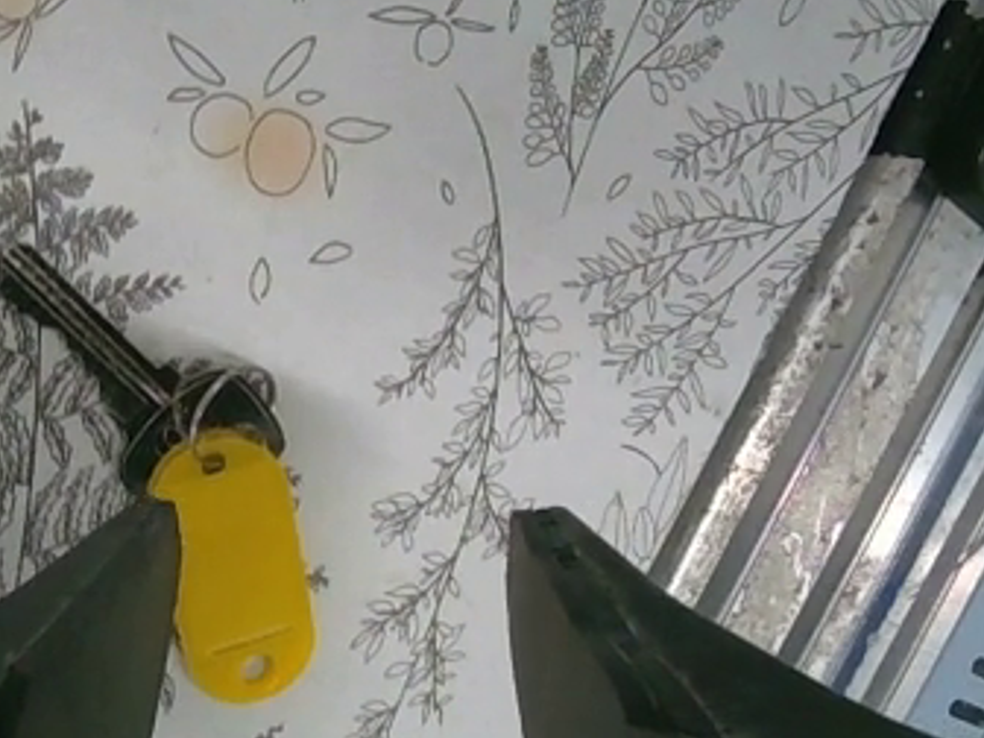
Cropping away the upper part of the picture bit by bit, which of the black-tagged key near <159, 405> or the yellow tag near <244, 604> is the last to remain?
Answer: The yellow tag
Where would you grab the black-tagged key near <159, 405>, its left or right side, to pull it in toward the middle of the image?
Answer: Right
